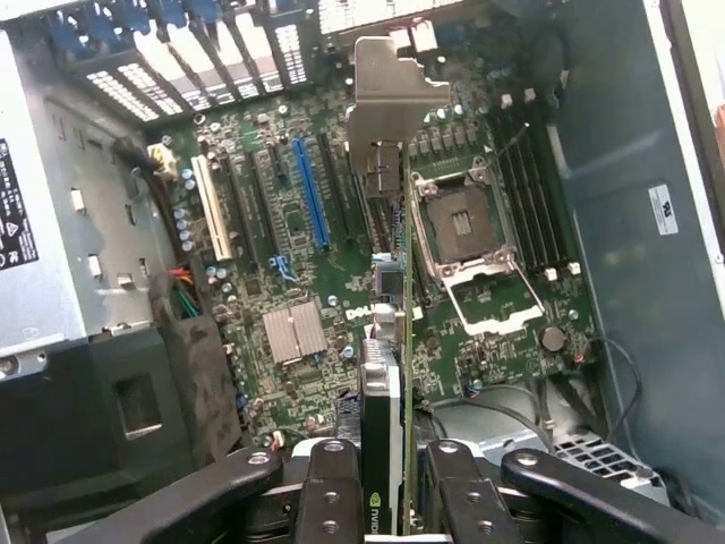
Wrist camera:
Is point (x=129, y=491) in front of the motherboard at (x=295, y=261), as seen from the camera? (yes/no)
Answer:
yes
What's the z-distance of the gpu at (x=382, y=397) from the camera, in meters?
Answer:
0.123 m
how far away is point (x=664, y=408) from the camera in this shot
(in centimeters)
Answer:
31.6 cm
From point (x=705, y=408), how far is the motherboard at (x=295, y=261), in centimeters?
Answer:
30.1 cm
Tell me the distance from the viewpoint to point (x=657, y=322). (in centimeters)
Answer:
29.8 cm
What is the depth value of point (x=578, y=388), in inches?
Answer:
15.5 in
